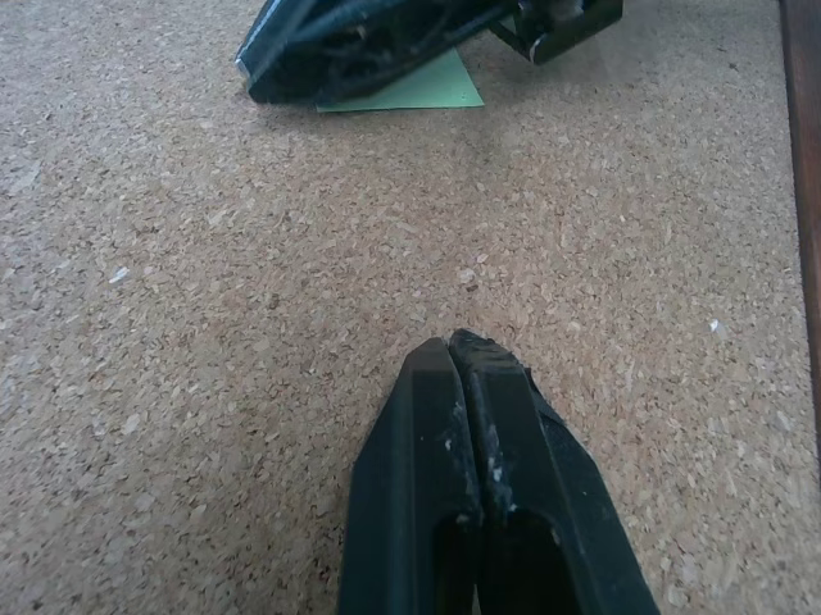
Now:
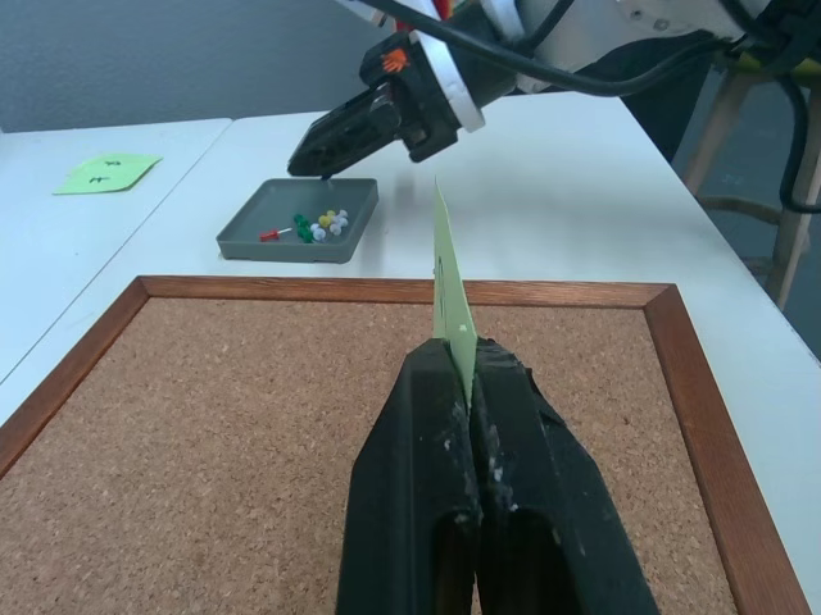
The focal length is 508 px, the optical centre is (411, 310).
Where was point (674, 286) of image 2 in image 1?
out of view
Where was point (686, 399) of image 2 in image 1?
[800, 68]
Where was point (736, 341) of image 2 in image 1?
out of view
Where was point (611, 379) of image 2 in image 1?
[725, 37]
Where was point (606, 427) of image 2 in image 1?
[708, 66]
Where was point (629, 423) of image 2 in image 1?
[732, 69]
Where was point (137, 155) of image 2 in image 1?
out of view
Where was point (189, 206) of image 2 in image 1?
out of view
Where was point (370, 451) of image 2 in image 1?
on the gripper
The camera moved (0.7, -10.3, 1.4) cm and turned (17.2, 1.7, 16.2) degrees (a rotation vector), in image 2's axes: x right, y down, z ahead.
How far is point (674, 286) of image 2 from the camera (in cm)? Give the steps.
In image 1: out of view, so can't triangulate
Depth ≈ 25.3 cm
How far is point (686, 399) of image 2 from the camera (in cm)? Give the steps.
In image 1: (800, 68)
Lens distortion: small
With the camera's turn undone = (800, 68) rotated by (-17.2, -1.7, -16.2) degrees = (684, 156)
Parallax in y = 156 - 399 = -243 px
Pixels from centre = 156 - 310 = -154 px
Depth = (focal length × move down - pixels from centre × move ahead) / parallax = (508 × (-10.3) - (-154) × 1.4) / (-243) = (-5232.4 - (-215.6)) / (-243) = -5016.8 / (-243) = 20.6 cm
